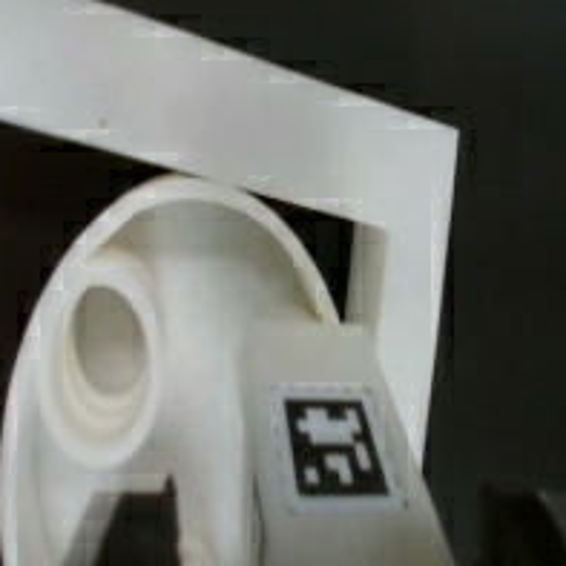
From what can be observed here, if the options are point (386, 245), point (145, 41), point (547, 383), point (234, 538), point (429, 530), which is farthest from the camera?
point (547, 383)

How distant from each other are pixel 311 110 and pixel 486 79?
3.17 inches

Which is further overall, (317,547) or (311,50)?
(311,50)

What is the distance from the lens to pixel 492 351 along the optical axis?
0.592 feet

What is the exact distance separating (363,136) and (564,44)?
99mm

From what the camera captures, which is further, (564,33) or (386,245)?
(564,33)

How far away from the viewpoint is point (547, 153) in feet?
0.579

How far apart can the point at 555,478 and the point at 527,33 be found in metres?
0.106

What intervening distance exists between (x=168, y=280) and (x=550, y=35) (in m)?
0.151

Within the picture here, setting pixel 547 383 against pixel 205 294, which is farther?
pixel 547 383

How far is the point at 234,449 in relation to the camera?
0.157 metres

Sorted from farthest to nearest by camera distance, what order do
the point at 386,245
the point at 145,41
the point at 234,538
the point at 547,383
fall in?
the point at 547,383 → the point at 234,538 → the point at 386,245 → the point at 145,41

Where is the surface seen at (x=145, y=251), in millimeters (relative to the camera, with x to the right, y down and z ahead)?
(-43, -5, 142)

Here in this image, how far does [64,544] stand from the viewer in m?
0.148

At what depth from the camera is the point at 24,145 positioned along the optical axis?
14.1cm

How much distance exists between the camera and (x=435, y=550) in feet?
0.230

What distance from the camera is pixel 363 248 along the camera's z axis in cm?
15.4

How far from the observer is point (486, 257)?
0.576 ft

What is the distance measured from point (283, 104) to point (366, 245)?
0.043 meters

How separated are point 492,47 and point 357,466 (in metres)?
0.130

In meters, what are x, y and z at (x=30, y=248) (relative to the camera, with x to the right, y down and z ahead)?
(-0.078, -0.006, 0.144)

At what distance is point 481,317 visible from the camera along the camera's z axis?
0.178 metres

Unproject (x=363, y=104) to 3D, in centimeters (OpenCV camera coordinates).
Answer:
(2.3, -2.9, 13.1)
